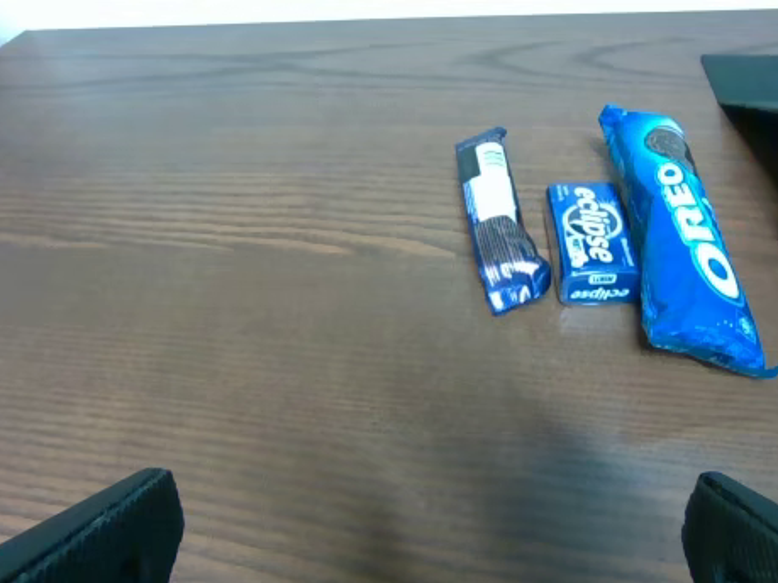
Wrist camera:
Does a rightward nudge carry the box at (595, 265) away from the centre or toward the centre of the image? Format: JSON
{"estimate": "away from the centre"}
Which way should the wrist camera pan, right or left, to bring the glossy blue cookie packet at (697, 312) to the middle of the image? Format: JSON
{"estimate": "right"}
